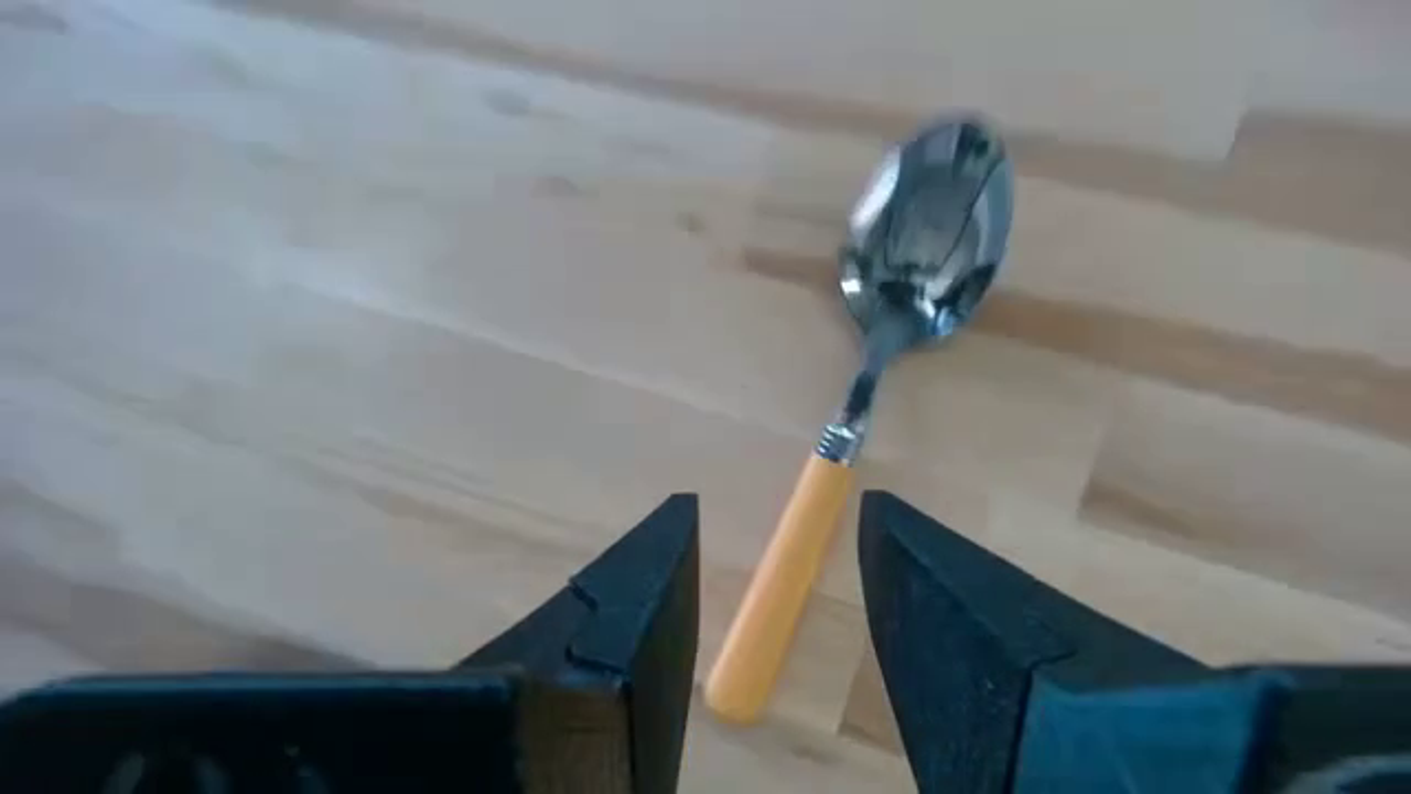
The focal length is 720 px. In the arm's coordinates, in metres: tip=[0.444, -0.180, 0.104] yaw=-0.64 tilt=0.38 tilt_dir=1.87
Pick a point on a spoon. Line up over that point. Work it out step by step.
Spoon: pixel (929, 228)
Going straight down, the gripper lands at: (867, 412)
Gap right in the picture ~ 0.015 m
Gap up in the picture ~ 0.052 m
Picture right, in the arm's axes = (cos(yaw), sin(yaw)) = (cos(-0.64), sin(-0.64)) = (0.802, -0.597)
Picture up, in the arm's axes = (-sin(yaw), cos(yaw)) = (0.597, 0.802)
Move = gap right * picture right + gap up * picture up = 0.015 * (0.802, -0.597) + 0.052 * (0.597, 0.802) = (0.043, 0.033) m
New position = tip + move = (0.444, -0.180) + (0.043, 0.033) = (0.487, -0.147) m
Length of the move = sqrt(0.043**2 + 0.033**2) = 0.054 m
Lined up to begin with (within 0.02 m)? 0.054 >= 0.02, so no
